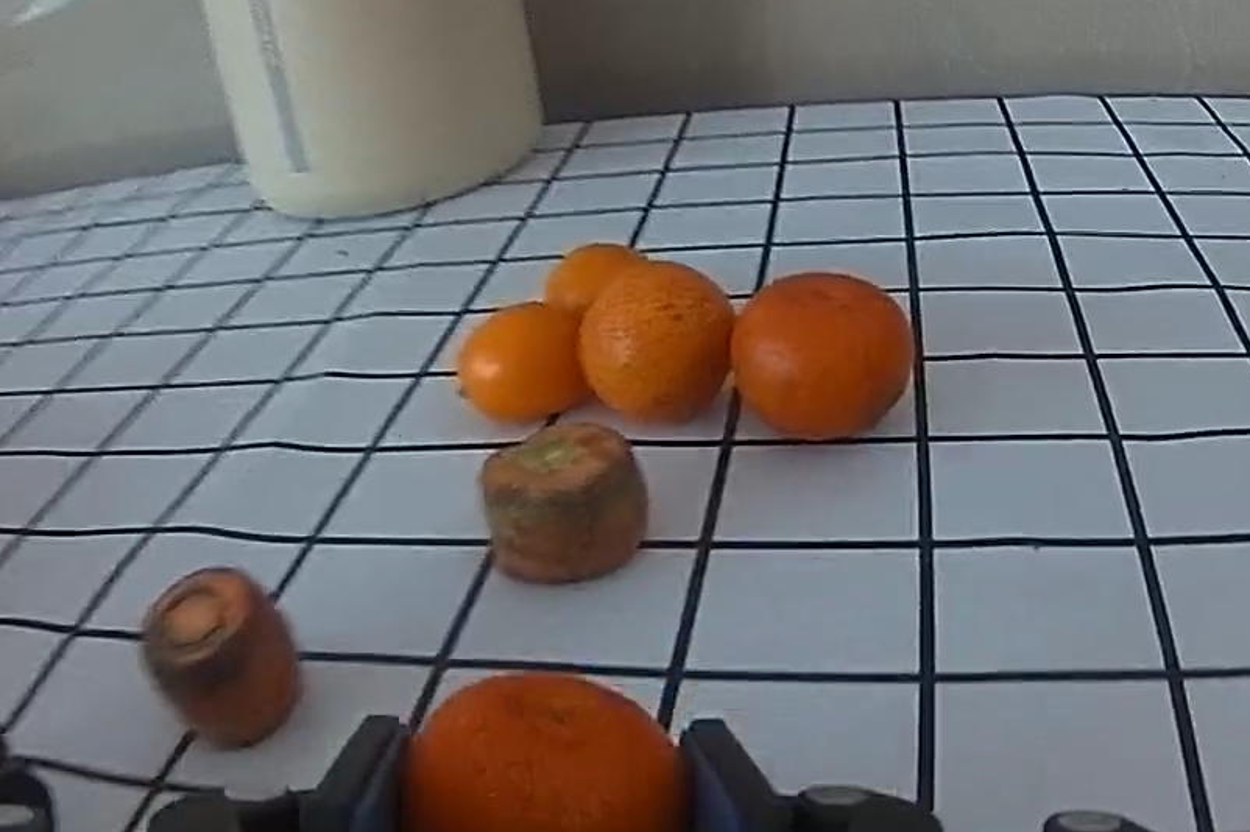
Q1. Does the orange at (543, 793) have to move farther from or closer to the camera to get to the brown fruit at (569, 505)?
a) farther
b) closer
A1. a)

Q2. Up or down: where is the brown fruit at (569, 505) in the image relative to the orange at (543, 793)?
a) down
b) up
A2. b)

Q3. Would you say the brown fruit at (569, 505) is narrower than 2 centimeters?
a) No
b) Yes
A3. a)

